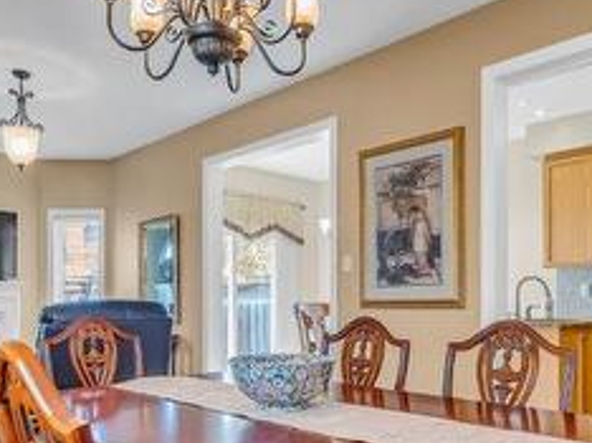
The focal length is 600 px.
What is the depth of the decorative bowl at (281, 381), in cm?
169.2
